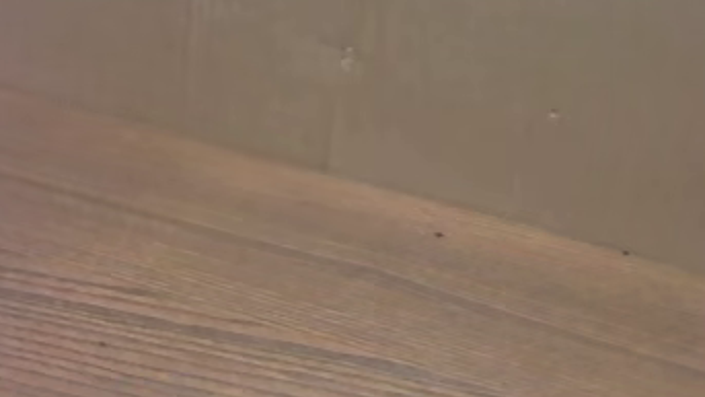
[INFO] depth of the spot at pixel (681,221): 578mm
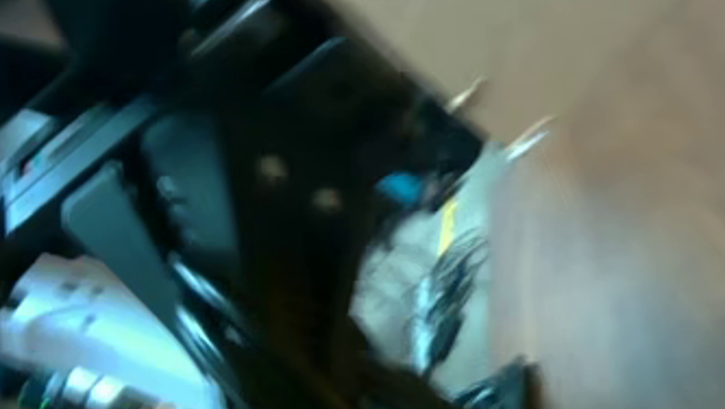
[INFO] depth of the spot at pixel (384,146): 199mm
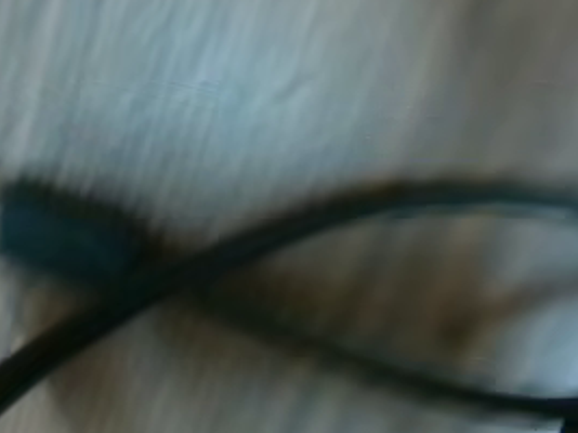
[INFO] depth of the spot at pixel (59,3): 119mm
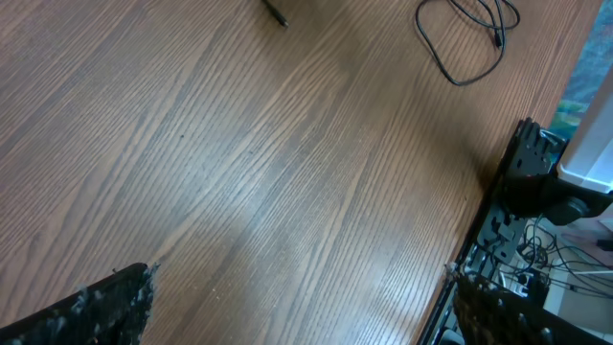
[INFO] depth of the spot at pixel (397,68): 503mm
